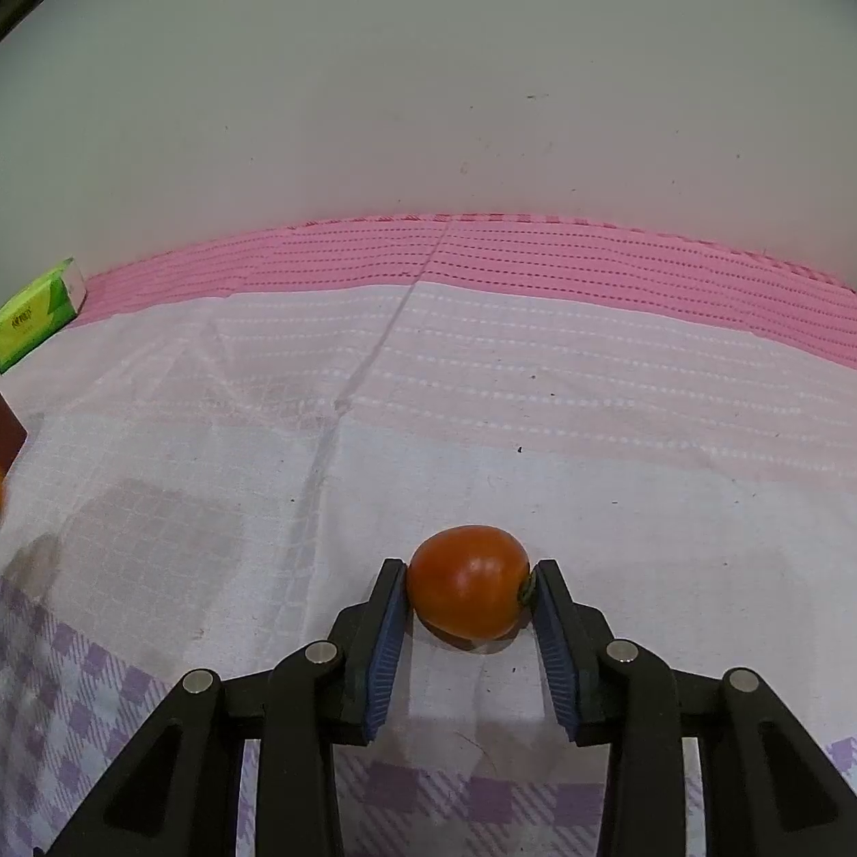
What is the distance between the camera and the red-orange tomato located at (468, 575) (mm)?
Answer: 104 millimeters.
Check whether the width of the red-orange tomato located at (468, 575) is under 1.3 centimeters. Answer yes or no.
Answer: No.
